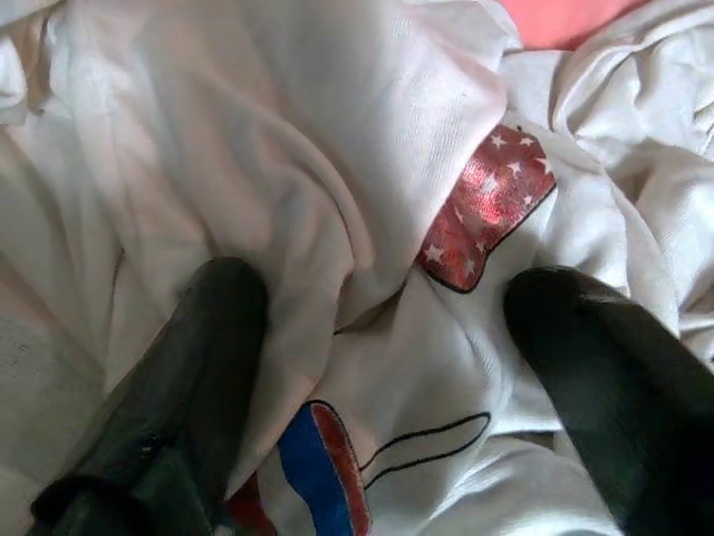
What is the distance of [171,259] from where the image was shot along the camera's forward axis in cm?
9.4

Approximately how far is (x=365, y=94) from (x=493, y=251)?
4.0cm

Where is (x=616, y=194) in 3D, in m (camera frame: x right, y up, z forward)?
(0.070, 0.017, 0.119)

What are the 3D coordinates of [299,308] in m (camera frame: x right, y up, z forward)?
(-0.010, -0.010, 0.089)

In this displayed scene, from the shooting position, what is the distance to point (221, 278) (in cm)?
8.2

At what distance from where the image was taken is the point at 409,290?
0.091 metres

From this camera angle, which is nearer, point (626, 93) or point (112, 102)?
point (112, 102)

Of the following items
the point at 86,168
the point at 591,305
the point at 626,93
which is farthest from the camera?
the point at 626,93

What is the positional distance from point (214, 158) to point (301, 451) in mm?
60

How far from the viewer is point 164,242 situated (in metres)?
0.095

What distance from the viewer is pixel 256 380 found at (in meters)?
0.083

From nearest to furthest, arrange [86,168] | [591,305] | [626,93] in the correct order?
[591,305]
[86,168]
[626,93]

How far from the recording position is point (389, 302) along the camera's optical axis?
92 millimetres

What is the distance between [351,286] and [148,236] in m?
0.045

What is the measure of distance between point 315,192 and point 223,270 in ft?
0.075

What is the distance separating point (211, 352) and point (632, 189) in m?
0.128

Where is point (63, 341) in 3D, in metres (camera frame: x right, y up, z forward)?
(-0.066, -0.019, 0.104)

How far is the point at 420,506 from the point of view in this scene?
0.287ft

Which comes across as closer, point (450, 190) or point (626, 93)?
point (450, 190)

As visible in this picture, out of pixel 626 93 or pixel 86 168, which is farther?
pixel 626 93

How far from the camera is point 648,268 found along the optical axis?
11.5 cm

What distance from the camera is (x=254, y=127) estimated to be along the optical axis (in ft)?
0.300

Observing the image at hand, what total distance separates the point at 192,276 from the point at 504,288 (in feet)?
0.208
